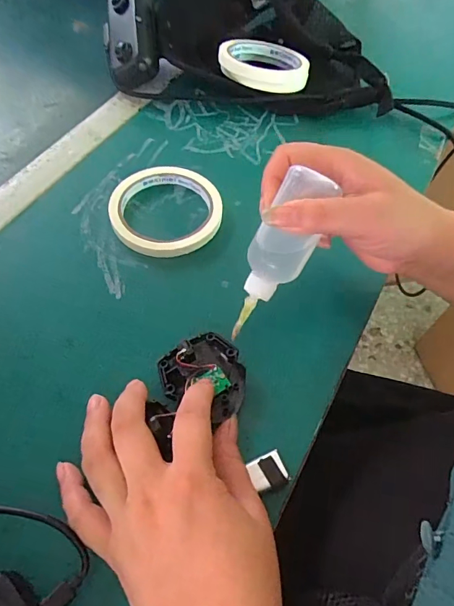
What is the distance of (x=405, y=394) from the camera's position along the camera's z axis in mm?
465

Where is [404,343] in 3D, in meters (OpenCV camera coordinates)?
(0.484, 0.111, 1.154)

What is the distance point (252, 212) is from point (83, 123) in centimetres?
20.4

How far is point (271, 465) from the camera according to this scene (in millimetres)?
264

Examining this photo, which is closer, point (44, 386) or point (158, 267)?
point (44, 386)

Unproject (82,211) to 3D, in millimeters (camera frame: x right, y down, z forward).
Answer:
(-126, -80, 369)

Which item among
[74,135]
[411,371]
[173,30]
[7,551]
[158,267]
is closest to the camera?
[7,551]

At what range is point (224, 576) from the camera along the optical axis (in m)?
0.193

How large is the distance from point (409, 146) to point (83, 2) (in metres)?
0.485

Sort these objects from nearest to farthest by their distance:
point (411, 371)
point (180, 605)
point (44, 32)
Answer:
point (180, 605) < point (44, 32) < point (411, 371)

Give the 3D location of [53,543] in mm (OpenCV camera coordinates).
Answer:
(-98, 135, 238)

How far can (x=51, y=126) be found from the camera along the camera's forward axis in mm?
434

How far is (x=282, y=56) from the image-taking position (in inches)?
18.92

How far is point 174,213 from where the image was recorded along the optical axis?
377 millimetres

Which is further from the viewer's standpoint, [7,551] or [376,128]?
[376,128]

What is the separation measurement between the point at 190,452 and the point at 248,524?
0.150 ft

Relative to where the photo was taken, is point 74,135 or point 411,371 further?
point 411,371

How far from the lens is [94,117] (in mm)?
439

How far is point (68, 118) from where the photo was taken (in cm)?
44.4

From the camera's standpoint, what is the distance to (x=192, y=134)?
1.410 feet

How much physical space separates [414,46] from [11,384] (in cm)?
77.4

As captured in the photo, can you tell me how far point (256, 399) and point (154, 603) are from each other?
131 mm

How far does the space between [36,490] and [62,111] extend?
379 millimetres
